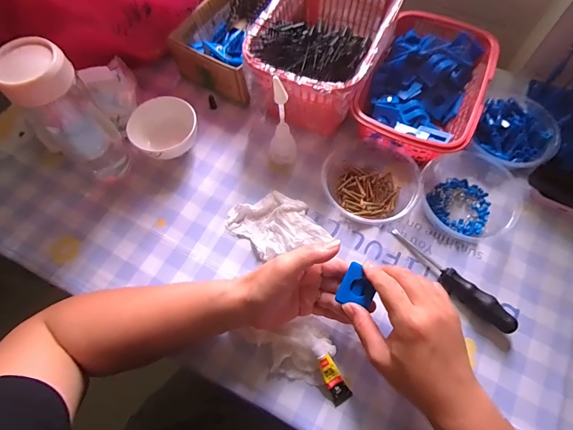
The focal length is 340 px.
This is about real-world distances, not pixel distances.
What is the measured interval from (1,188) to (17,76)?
23.1 centimetres

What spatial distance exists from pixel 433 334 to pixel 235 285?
0.584ft

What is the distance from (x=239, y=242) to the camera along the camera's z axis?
1.403 feet

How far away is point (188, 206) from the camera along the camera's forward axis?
0.45m

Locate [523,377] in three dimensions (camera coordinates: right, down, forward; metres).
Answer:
(0.246, 0.170, 0.357)

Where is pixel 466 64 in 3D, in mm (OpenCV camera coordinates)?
(247, -207, 472)

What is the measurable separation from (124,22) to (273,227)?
33.5 centimetres

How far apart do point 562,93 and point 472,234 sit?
0.24 meters

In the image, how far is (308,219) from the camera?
43.1 centimetres

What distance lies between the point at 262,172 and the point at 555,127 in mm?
377

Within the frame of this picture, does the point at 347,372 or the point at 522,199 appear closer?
the point at 347,372

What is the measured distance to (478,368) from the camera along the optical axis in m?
0.36

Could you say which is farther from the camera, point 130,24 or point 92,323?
point 130,24

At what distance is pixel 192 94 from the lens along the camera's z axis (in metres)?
0.54

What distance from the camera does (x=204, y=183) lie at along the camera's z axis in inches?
18.30

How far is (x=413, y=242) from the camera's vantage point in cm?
42.1

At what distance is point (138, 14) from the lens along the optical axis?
46.4 cm

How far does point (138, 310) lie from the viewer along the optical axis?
0.33 metres

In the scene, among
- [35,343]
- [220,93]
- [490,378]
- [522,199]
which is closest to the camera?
[35,343]

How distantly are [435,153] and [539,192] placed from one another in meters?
0.15

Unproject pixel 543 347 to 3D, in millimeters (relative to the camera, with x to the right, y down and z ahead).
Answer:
(275, 142, 367)

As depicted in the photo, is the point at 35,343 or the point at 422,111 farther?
the point at 422,111

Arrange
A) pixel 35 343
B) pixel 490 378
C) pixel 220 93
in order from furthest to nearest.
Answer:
pixel 220 93 → pixel 490 378 → pixel 35 343
